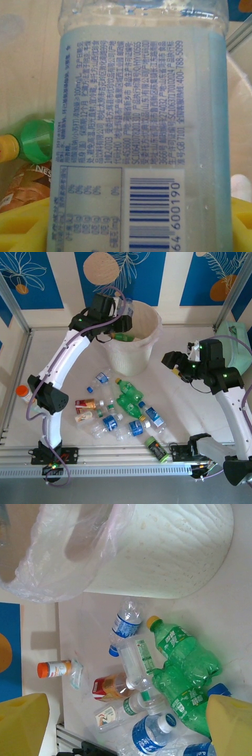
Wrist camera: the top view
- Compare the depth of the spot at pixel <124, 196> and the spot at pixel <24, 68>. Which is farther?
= spot at pixel <24, 68>
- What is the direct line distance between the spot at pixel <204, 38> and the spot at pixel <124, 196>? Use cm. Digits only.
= 5.0
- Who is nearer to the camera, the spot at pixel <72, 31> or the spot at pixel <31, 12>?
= spot at pixel <72, 31>
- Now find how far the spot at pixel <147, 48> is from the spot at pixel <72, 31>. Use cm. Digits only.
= 2.3
